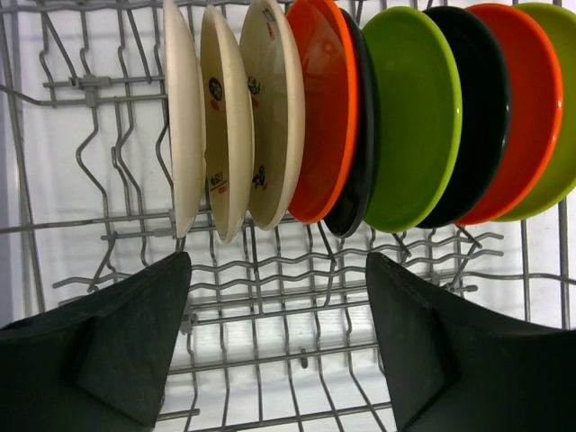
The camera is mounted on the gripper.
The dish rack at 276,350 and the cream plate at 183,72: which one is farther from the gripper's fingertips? The dish rack.
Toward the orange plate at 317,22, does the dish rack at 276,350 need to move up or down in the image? Up.
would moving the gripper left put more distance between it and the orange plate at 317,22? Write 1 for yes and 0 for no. 1
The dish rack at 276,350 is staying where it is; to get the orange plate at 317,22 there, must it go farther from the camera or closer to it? Farther.
